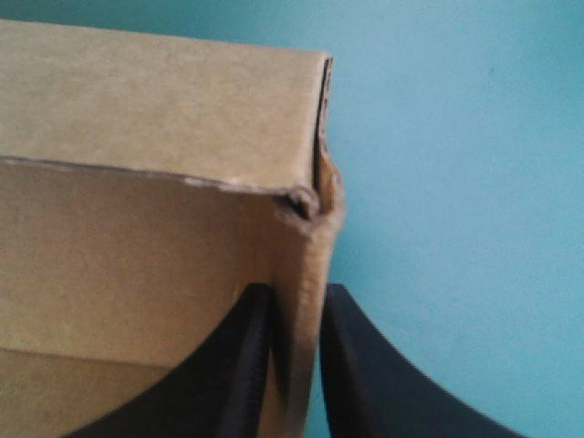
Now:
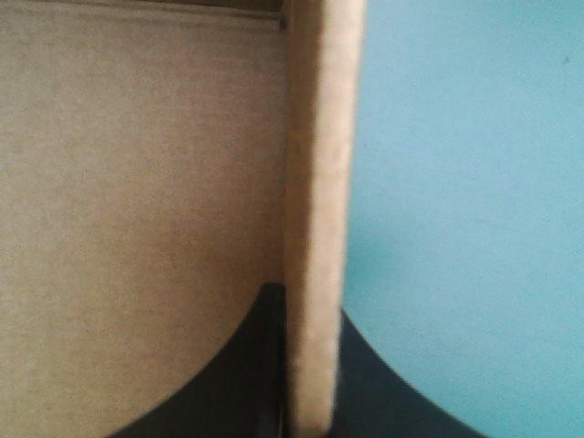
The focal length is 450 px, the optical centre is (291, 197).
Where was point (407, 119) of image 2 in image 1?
[384, 110]
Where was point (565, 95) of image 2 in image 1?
[490, 94]
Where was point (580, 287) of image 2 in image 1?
[508, 226]
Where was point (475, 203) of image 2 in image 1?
[431, 166]
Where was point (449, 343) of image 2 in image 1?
[415, 263]
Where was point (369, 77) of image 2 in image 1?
[358, 83]
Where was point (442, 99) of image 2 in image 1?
[406, 97]
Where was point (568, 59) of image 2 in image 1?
[491, 71]
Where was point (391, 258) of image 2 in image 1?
[373, 202]
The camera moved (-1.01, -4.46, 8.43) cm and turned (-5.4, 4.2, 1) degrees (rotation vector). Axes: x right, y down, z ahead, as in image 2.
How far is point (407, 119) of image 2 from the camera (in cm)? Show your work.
Match in image 1: (384, 110)
Lens distortion: small
With the camera's turn undone = (384, 110) rotated by (5.4, -4.2, -1) degrees = (350, 65)
Parallax in x = 350 - 407 = -57 px
Pixels from centre = 350 - 291 = 59 px
Depth = (focal length * move right - pixels from centre * move ahead) / parallax = (450 * (-1.01) - 59 * 8.43) / (-57) = (-454.5 - 497.37) / (-57) = -951.87 / (-57) = 16.7 cm
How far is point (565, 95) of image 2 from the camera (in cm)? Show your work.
Match in image 1: (490, 94)
Lens distortion: small
With the camera's turn undone = (490, 94) rotated by (5.4, -4.2, -1) degrees = (454, 49)
Parallax in x = 454 - 565 = -111 px
Pixels from centre = 454 - 291 = 163 px
Depth = (focal length * move right - pixels from centre * move ahead) / parallax = (450 * (-1.01) - 163 * 8.43) / (-111) = (-454.5 - 1374.09) / (-111) = -1828.59 / (-111) = 16.5 cm
